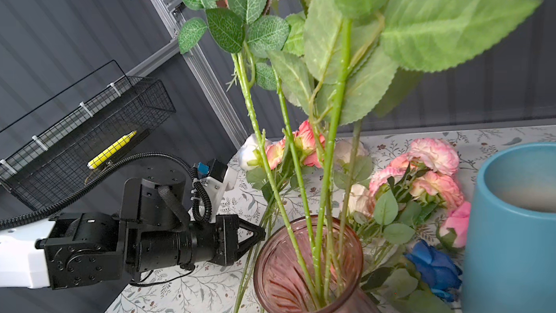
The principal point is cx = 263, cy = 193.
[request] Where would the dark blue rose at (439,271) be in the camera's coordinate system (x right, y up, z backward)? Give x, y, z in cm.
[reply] [22.5, -9.4, -32.3]
